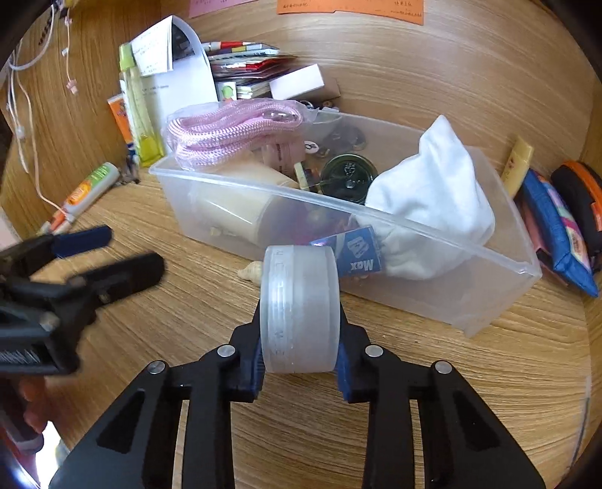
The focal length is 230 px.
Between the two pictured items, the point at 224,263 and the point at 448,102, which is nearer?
the point at 224,263

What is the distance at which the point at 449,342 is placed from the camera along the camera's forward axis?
0.405 ft

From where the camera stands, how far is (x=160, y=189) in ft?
0.83

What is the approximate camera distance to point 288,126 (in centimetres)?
16.3

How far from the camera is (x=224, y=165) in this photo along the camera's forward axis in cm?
14.0

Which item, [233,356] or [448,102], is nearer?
[233,356]

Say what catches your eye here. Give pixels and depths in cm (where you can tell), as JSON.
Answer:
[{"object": "white cloth", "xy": [433, 199], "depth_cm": 10.3}, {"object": "frosted jar", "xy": [299, 309], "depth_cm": 8.1}, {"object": "clear bin", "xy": [500, 263]}]

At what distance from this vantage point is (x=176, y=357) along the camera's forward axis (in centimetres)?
12.2

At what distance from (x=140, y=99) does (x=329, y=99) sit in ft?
0.92

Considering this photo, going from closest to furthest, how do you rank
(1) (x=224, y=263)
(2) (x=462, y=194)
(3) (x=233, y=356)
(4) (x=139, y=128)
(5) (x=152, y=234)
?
(3) (x=233, y=356), (2) (x=462, y=194), (1) (x=224, y=263), (5) (x=152, y=234), (4) (x=139, y=128)

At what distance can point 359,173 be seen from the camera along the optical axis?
0.14 m

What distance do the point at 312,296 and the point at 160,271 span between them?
0.238 ft

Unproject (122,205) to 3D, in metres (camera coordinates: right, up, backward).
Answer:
(-0.225, 0.057, -0.234)

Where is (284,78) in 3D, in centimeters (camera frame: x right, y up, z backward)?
(-1.6, 21.3, -23.1)

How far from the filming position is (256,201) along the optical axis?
0.12m

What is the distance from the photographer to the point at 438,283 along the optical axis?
0.11 metres

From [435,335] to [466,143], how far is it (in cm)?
28.6

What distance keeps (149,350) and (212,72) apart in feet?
0.98
